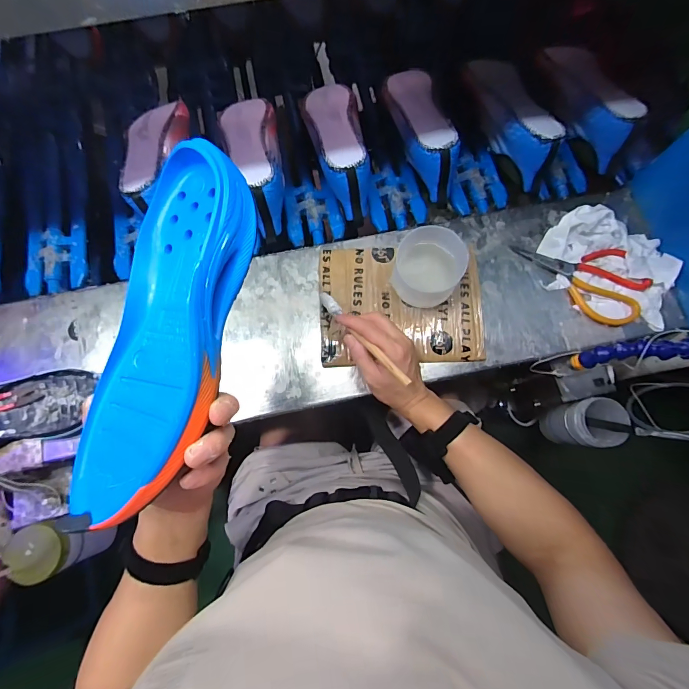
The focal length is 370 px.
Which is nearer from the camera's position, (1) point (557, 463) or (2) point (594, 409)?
(2) point (594, 409)

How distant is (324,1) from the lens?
0.728 metres

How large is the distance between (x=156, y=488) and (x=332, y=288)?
36.7 centimetres

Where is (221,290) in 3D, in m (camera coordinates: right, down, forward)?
(-0.089, -0.039, 0.271)

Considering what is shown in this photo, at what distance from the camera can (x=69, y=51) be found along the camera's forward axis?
0.703 meters

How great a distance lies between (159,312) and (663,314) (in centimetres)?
68.7

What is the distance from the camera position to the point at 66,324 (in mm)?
547

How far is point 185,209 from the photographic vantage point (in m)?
0.292

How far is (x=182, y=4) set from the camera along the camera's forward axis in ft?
0.923

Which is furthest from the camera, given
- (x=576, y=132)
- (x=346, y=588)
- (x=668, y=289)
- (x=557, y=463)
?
(x=557, y=463)

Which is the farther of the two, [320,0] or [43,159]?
[320,0]

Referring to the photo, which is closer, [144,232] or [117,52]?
[144,232]

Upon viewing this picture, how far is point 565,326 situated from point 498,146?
0.326 meters

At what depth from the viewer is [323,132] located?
0.576 metres

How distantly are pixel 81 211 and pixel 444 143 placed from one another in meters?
0.610

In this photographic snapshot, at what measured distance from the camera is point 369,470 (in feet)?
1.959

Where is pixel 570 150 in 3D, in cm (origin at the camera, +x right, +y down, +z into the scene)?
(40.5, -34.7, 67.2)

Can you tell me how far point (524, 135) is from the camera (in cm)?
57.9

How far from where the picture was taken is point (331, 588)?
27.0 centimetres

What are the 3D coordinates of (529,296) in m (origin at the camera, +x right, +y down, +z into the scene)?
(0.279, -0.073, 0.566)

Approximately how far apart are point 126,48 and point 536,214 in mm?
791

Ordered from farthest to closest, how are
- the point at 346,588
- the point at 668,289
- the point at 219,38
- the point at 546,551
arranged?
the point at 219,38
the point at 668,289
the point at 546,551
the point at 346,588

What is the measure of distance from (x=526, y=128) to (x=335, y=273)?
0.371m
